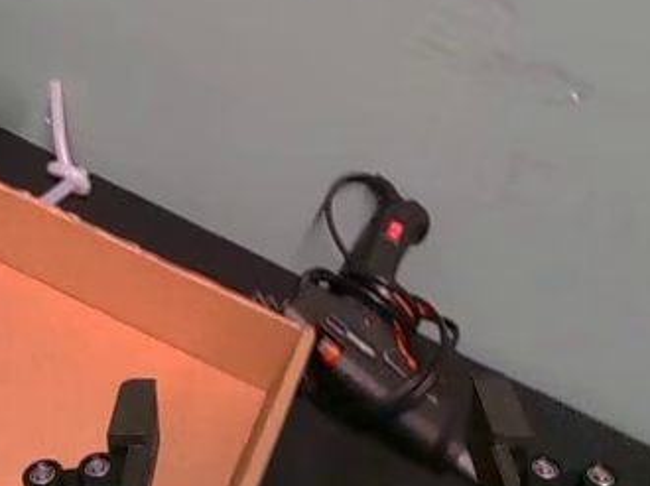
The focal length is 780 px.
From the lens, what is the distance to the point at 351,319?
0.35 metres

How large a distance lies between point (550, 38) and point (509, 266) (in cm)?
12.3

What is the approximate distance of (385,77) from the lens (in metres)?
0.39

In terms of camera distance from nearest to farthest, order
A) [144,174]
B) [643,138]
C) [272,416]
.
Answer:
1. [272,416]
2. [643,138]
3. [144,174]

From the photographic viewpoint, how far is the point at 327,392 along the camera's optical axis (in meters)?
0.35

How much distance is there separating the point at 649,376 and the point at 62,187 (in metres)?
0.33

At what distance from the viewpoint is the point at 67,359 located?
32.4cm

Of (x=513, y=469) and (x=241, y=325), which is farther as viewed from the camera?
(x=241, y=325)

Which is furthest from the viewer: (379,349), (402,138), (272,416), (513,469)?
(402,138)

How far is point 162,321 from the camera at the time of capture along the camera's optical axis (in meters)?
0.35

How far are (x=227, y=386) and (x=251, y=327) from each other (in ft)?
0.10

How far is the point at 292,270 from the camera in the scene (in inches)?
17.96

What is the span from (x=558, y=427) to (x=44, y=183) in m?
0.30

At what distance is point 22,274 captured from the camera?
0.35 m

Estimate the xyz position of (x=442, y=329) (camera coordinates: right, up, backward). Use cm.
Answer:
(5.3, -3.9, -36.3)

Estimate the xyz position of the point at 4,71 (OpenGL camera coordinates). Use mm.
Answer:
(-191, 102, -447)

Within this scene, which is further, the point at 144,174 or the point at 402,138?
the point at 144,174

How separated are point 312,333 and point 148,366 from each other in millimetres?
72

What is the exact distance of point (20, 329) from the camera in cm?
32.8

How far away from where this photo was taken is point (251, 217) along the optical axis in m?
0.45

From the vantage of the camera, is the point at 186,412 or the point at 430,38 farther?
the point at 430,38

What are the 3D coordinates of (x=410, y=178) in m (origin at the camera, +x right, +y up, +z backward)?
(0.045, 0.035, -0.413)

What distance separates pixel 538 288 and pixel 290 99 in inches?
6.55
